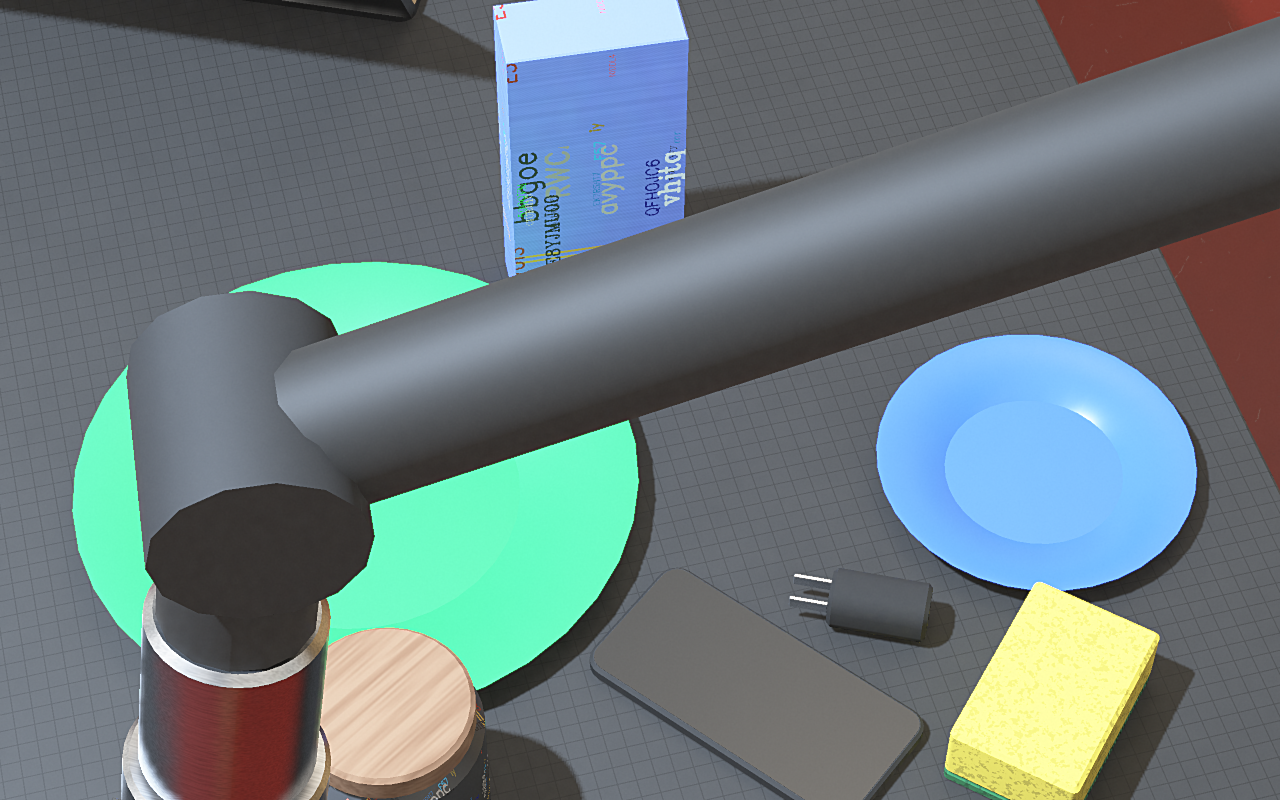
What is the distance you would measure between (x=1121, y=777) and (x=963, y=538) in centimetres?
13.9

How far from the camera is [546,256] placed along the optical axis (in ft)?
4.674

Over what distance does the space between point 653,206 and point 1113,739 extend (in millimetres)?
343

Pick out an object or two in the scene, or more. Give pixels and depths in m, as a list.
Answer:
- box (588,123): 1.355 m
- sponge (1051,701): 1.276 m

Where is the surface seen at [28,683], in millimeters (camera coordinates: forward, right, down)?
(1323, -281, 130)

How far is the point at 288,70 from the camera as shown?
156.3cm

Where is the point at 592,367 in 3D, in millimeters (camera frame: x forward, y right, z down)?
(813, -13, -9)

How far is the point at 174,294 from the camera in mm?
1466

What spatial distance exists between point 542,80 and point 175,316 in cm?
49.8

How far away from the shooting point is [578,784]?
4.239ft

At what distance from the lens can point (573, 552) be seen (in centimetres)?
135.3

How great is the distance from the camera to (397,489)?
841mm

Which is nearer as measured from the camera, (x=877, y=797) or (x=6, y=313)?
(x=877, y=797)

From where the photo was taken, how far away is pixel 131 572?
1.344 metres

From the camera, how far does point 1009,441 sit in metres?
1.406

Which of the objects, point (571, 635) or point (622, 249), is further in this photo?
point (571, 635)

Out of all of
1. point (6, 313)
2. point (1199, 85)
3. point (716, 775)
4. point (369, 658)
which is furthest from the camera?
point (6, 313)

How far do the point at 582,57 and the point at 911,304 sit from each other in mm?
544
